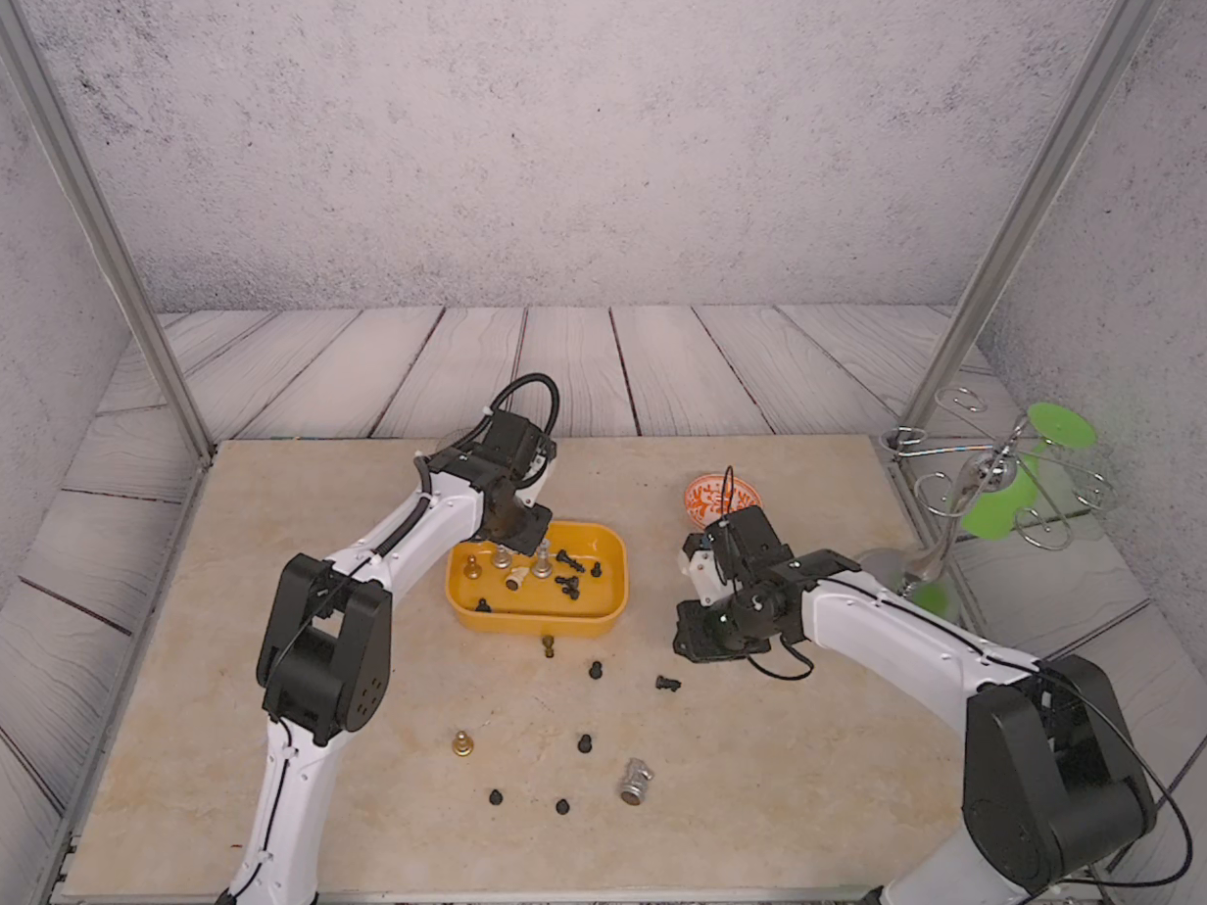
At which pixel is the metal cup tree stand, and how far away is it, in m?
(1010, 482), 0.821 m
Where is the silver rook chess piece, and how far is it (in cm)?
(637, 776), 86.9 cm
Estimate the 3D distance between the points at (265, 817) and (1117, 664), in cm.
92.2
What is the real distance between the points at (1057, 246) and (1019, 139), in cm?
14.0
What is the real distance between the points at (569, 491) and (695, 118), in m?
0.549
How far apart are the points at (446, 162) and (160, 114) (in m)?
0.338
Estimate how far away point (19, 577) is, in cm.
81.1
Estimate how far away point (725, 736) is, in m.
0.915
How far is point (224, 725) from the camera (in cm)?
92.8
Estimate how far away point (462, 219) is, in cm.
98.3
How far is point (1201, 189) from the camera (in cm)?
72.8
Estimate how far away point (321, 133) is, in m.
0.894
